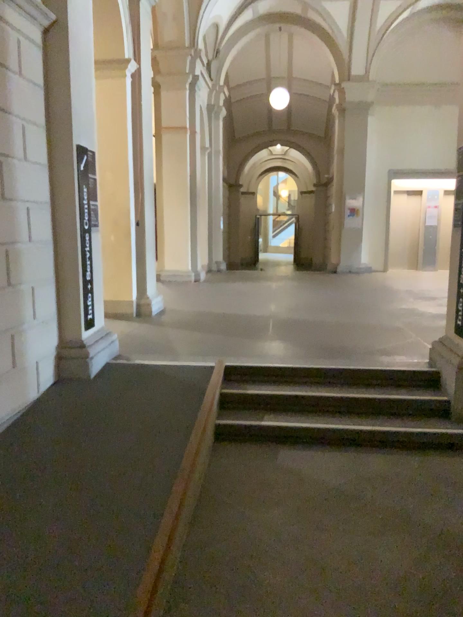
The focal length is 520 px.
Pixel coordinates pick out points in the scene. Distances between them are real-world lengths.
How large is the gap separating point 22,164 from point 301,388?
2.73 m

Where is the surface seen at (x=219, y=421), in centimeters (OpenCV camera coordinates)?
(-9, 94, 404)

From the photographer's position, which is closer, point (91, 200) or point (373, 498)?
point (373, 498)

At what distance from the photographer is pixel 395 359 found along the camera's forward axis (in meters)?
4.57

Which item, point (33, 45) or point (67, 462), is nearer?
point (67, 462)

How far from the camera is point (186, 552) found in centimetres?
253

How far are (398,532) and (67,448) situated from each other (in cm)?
191

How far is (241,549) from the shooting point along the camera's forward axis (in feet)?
8.39

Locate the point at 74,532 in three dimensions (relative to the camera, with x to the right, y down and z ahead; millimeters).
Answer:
(-705, 1045, 2334)

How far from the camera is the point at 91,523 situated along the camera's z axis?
7.87 feet

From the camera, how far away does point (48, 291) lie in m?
3.97

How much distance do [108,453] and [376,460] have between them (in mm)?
1798

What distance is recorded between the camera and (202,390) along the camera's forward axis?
3893mm

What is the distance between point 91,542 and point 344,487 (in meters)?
1.59

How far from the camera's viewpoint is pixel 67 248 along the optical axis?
418cm

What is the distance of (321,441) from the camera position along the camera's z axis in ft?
12.5

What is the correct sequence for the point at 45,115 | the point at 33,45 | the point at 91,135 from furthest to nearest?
the point at 91,135, the point at 45,115, the point at 33,45

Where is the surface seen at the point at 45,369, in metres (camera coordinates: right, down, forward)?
(-1.41, 0.51, 3.94)

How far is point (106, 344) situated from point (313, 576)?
265 cm

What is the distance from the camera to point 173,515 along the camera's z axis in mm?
2400

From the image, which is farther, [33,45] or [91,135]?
[91,135]

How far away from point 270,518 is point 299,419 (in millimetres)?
1244

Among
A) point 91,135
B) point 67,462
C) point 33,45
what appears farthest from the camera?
point 91,135
